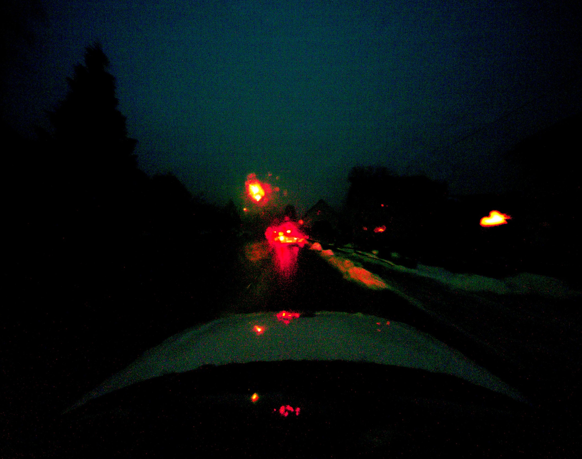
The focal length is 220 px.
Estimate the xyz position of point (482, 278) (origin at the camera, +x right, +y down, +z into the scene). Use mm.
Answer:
(4709, 1245, 5467)

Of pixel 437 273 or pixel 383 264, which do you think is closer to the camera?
pixel 437 273

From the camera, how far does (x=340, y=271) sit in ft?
25.8

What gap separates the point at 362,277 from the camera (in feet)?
19.6

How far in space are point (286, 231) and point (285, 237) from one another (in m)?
0.67

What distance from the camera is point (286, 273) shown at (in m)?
7.81

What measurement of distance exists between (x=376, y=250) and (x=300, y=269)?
5.31m

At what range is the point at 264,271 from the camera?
786 centimetres

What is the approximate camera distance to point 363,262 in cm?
997

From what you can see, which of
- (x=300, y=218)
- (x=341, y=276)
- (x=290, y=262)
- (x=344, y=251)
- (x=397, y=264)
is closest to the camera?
(x=341, y=276)

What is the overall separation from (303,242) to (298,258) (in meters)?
12.5

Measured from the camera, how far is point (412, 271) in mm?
7358

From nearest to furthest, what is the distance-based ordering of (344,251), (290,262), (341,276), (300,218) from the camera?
(341,276) → (290,262) → (344,251) → (300,218)

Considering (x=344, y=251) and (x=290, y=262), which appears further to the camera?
(x=344, y=251)

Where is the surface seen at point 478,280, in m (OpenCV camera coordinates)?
(4.59, 1.28, 5.45)

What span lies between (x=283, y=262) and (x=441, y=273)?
625cm

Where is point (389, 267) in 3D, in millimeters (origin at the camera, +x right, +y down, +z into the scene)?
(3656, 1499, 8427)

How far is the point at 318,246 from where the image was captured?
17.0 metres

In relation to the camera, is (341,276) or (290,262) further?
(290,262)

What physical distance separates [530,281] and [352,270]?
4.12 metres

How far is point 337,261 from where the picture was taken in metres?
9.09

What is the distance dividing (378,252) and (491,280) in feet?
18.0

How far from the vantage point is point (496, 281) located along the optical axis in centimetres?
527
